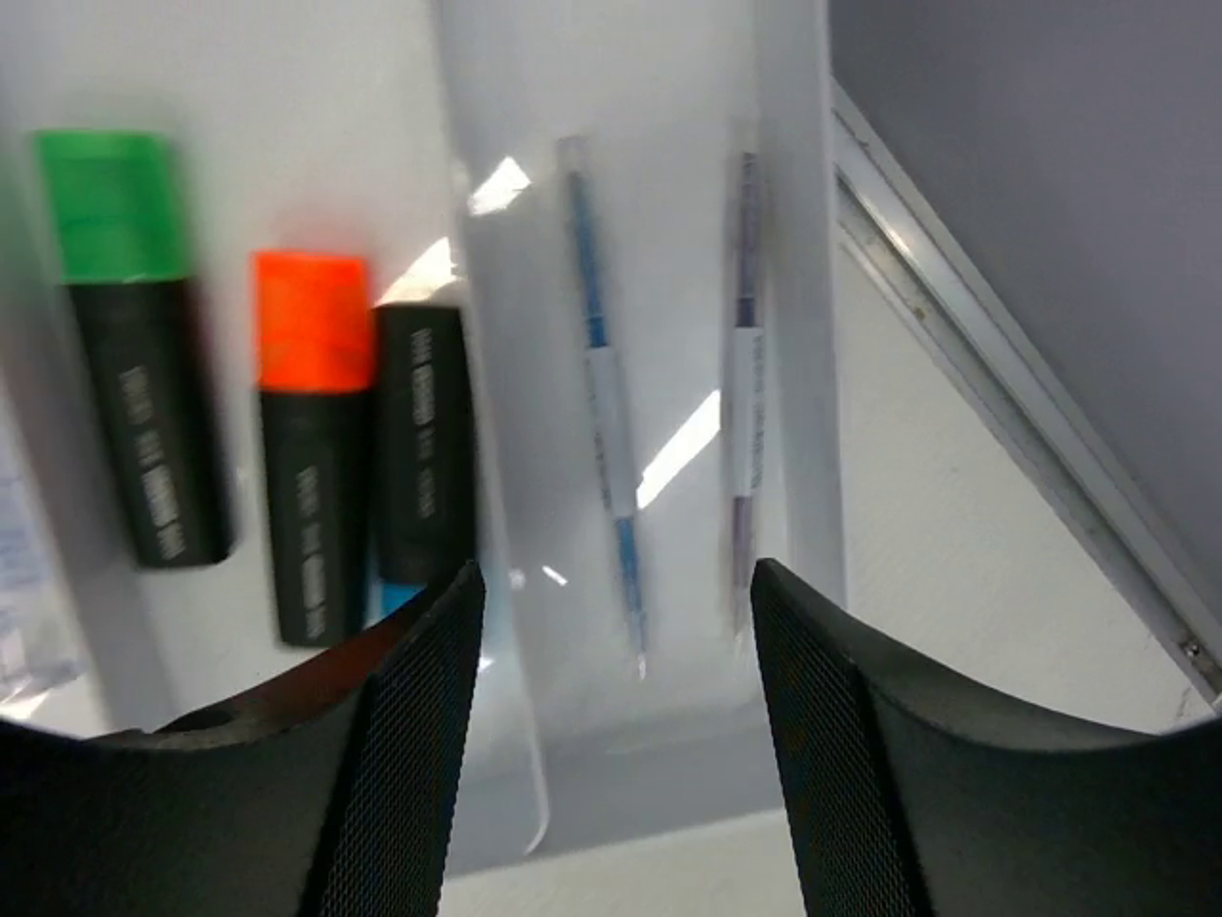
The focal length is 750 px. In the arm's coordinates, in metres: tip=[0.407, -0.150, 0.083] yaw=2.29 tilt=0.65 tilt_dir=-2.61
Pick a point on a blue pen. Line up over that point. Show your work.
Blue pen: pixel (602, 402)
Going straight down, the gripper lands at: (588, 475)
Offset right in the picture ≈ 0.005 m
Offset up in the picture ≈ 0.021 m
Picture right, in the arm's axes = (cos(yaw), sin(yaw)) = (cos(2.29), sin(2.29)) = (-0.659, 0.752)
Picture up, in the arm's axes = (-sin(yaw), cos(yaw)) = (-0.752, -0.659)
Move = offset right · picture right + offset up · picture up = 0.005 · (-0.659, 0.752) + 0.021 · (-0.752, -0.659) = (-0.019, -0.010) m
New position = tip + move = (0.407, -0.150) + (-0.019, -0.010) = (0.388, -0.160) m
Length of the move = √((-0.019)² + (-0.010)²) = 0.021 m
Lined up before moving (within 0.02 m)? 0.021 ≥ 0.02, so no
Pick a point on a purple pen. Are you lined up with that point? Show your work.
Purple pen: pixel (741, 363)
Going straight down, the gripper lands at: (588, 475)
Offset right in the picture ≈ 0.045 m
Offset up in the picture ≈ 0.031 m
Picture right, in the arm's axes = (cos(yaw), sin(yaw)) = (cos(2.29), sin(2.29)) = (-0.659, 0.752)
Picture up, in the arm's axes = (-sin(yaw), cos(yaw)) = (-0.752, -0.659)
Move = offset right · picture right + offset up · picture up = 0.045 · (-0.659, 0.752) + 0.031 · (-0.752, -0.659) = (-0.053, 0.013) m
New position = tip + move = (0.407, -0.150) + (-0.053, 0.013) = (0.354, -0.137) m
Length of the move = √((-0.053)² + 0.013²) = 0.055 m
Lined up (within 0.02 m)? 0.055 ≥ 0.02, so no
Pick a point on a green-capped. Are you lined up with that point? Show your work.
Green-capped: pixel (130, 344)
Going straight down, the gripper lands at: (588, 475)
Offset right in the picture ≈ -0.108 m
Offset up in the picture ≈ 0.040 m
Picture right, in the arm's axes = (cos(yaw), sin(yaw)) = (cos(2.29), sin(2.29)) = (-0.659, 0.752)
Picture up, in the arm's axes = (-sin(yaw), cos(yaw)) = (-0.752, -0.659)
Move = offset right · picture right + offset up · picture up = -0.108 · (-0.659, 0.752) + 0.040 · (-0.752, -0.659) = (0.041, -0.108) m
New position = tip + move = (0.407, -0.150) + (0.041, -0.108) = (0.448, -0.258) m
Length of the move = √(0.041² + (-0.108)²) = 0.116 m
Lined up (within 0.02 m)? 0.116 ≥ 0.02, so no
